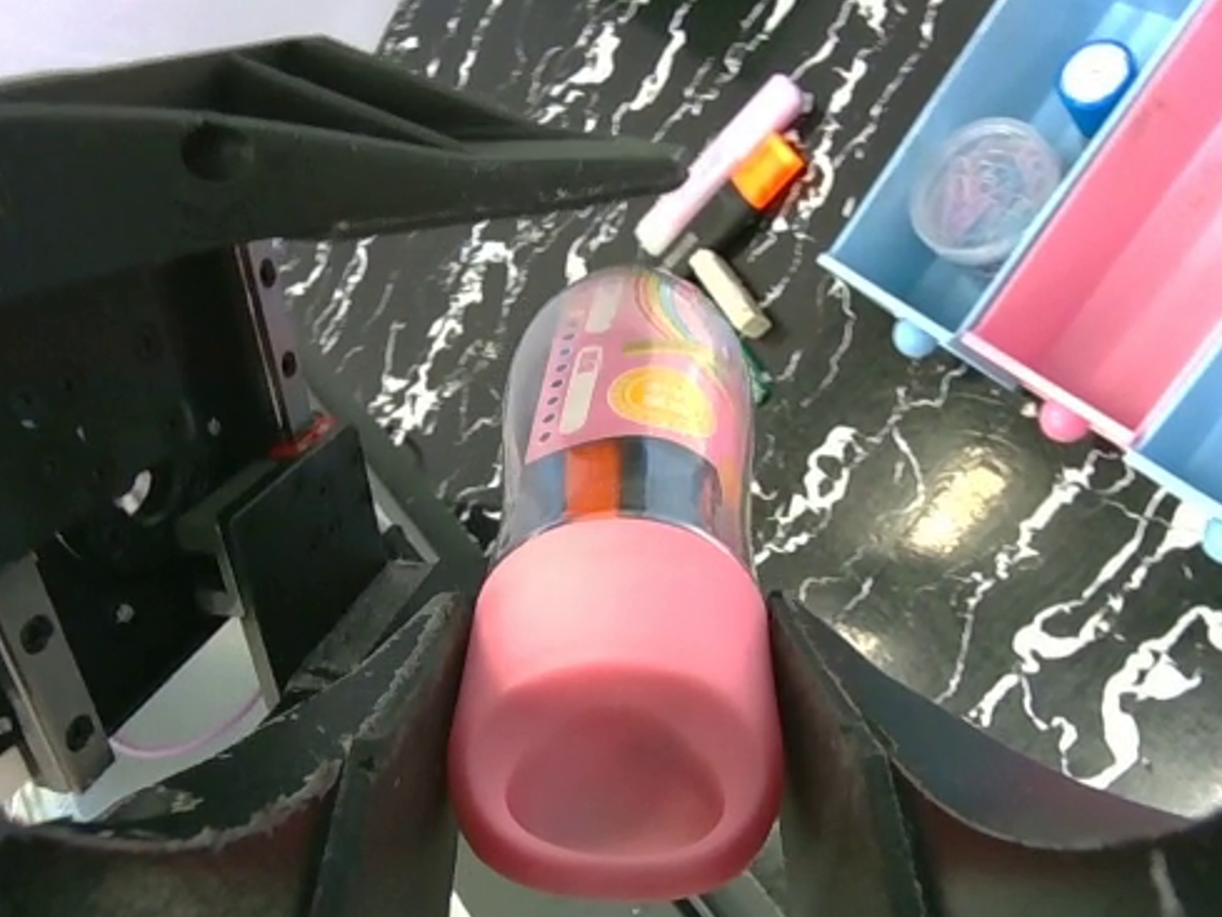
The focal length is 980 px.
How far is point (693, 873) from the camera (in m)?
0.12
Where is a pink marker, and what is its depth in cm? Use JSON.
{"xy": [780, 101], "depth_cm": 51.0}
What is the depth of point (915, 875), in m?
0.07
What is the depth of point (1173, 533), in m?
0.39
